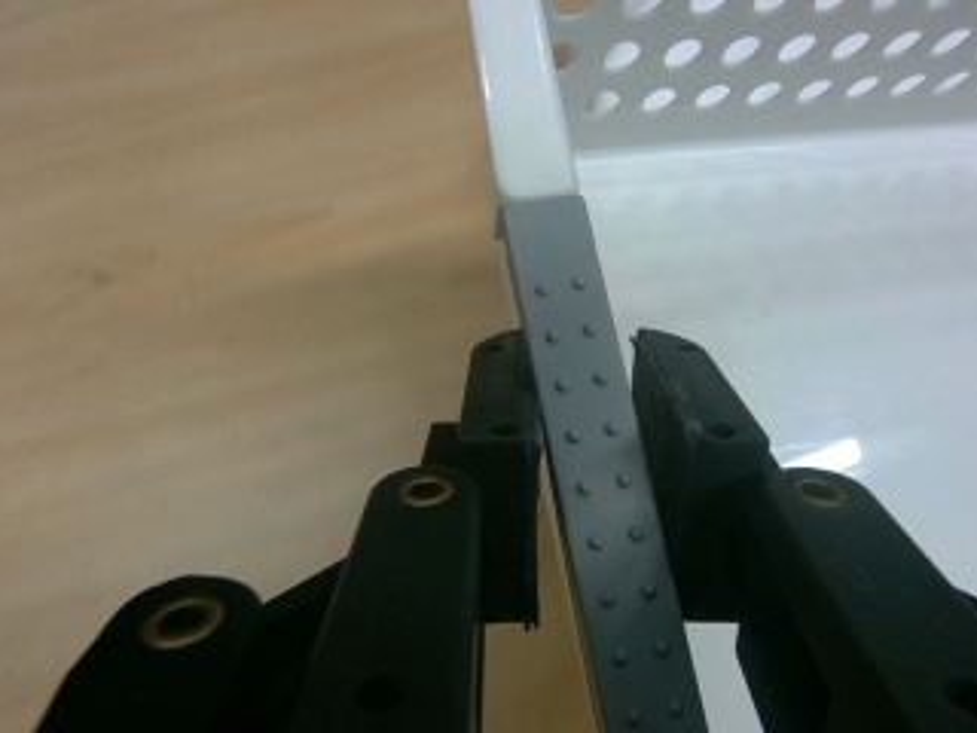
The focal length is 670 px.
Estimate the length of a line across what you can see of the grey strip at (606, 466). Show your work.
Actual size ≈ 1.1 cm
Edges: (554, 478), (641, 459)
Apparent size = √((641 - 554)² + (478 - 459)²) = 89 px
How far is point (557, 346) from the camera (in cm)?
8.8
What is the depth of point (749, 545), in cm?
7.2
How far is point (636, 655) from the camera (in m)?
0.072
